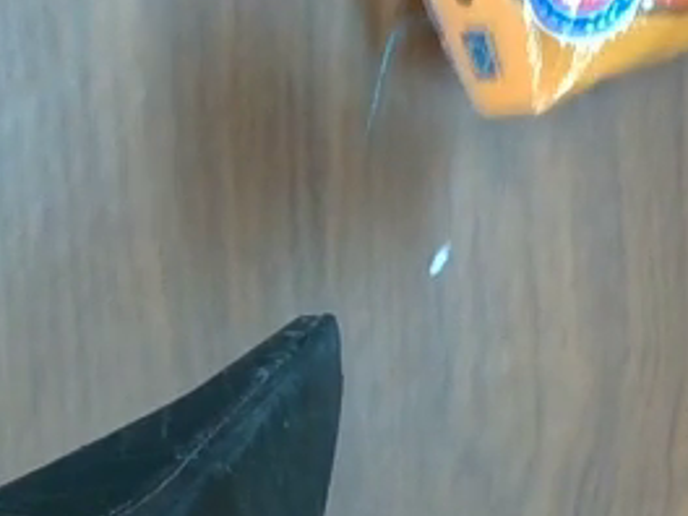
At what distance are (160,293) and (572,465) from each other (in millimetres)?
109

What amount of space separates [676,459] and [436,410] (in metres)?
0.07

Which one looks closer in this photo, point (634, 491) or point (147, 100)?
point (147, 100)

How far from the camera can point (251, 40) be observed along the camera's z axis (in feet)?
0.70

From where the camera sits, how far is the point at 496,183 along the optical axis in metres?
0.23

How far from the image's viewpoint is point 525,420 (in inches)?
9.78

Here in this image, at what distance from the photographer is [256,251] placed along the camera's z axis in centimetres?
22.5

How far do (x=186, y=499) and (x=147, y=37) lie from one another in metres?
0.14

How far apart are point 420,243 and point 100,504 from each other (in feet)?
0.49

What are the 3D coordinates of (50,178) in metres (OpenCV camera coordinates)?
(-0.056, -0.016, 0.214)

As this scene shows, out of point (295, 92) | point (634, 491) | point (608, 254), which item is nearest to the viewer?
point (295, 92)

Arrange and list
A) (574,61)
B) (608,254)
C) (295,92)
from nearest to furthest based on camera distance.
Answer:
(574,61) < (295,92) < (608,254)

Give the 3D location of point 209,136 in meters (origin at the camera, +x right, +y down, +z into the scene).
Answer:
(-0.027, -0.025, 0.217)

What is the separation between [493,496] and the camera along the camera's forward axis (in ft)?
0.83

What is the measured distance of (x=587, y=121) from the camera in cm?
23.0

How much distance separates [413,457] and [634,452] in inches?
2.31

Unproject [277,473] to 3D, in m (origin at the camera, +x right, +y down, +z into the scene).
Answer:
(-0.007, 0.024, 0.117)

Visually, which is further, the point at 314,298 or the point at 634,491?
the point at 634,491

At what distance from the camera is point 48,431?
22.8cm

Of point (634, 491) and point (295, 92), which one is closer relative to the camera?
point (295, 92)

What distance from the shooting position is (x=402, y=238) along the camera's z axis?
0.23 m

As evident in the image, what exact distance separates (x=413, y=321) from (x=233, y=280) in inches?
1.62

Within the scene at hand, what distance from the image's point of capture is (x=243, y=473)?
104 mm
